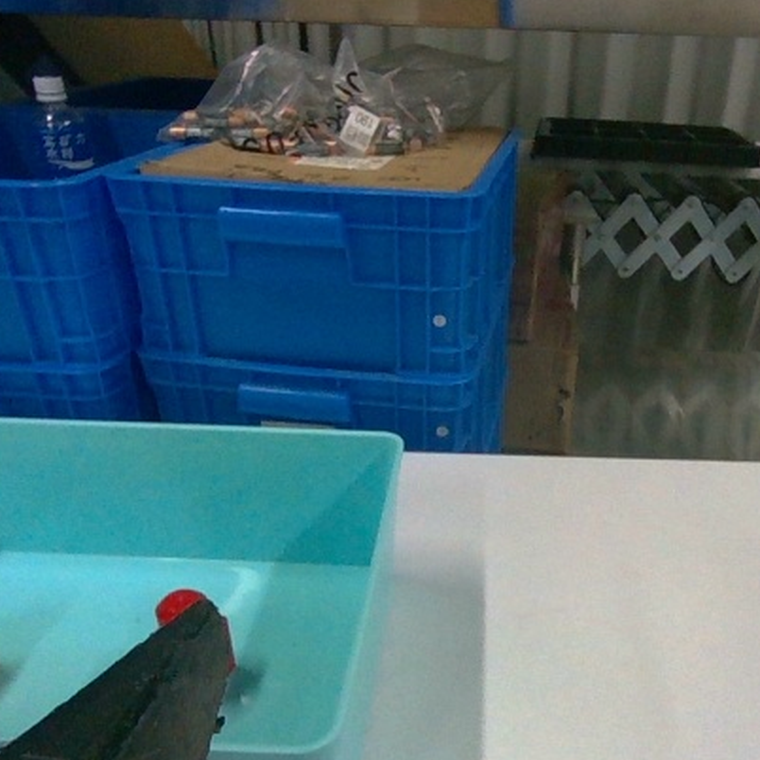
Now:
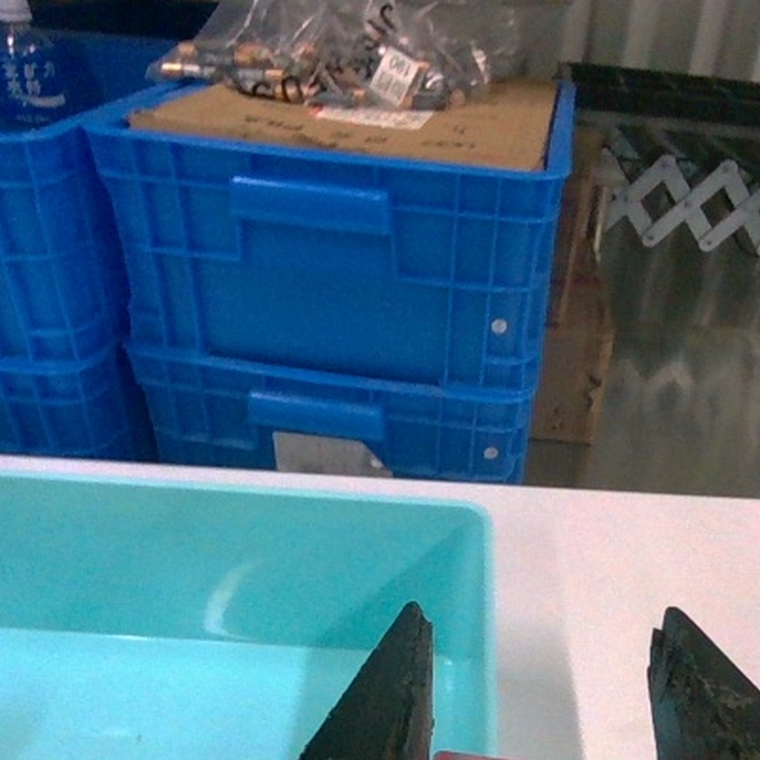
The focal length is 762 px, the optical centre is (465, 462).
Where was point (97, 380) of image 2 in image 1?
[115, 380]
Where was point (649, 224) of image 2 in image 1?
[623, 257]
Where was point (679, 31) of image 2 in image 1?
[652, 85]
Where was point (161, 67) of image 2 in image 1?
[169, 130]
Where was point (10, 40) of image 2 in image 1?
[49, 117]
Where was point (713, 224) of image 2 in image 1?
[683, 254]
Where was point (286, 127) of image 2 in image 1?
[267, 171]
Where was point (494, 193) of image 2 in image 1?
[425, 211]
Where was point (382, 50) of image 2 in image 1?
[349, 108]
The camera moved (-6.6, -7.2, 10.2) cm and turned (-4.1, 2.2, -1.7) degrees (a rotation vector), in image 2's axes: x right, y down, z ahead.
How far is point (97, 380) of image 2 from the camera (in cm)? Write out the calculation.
Match in image 1: (115, 380)
Lens distortion: small
Without the rotation = (115, 380) rotated by (4.1, -2.2, 1.7) degrees = (78, 311)
Parallax in y = 311 − 380 = -69 px
Pixels from centre = 311 − 462 = -151 px
Depth = (focal length × move down − pixels from centre × move ahead) ÷ parallax = (762 × (-7.2) − (-151) × 10.2) ÷ (-69) = (-5486.4 − (-1540.2)) ÷ (-69) = -3946.2 ÷ (-69) = 57.2 cm
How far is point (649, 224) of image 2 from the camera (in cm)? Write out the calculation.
Match in image 1: (623, 257)
Lens distortion: small
Without the rotation = (623, 257) rotated by (4.1, -2.2, 1.7) degrees = (603, 204)
Parallax in x = 603 − 649 = -46 px
Pixels from centre = 603 − 465 = 138 px
Depth = (focal length × move right − pixels from centre × move ahead) ÷ parallax = (762 × (-6.6) − 138 × 10.2) ÷ (-46) = (-5029.2 − 1407.6) ÷ (-46) = -6436.8 ÷ (-46) = 139.9 cm
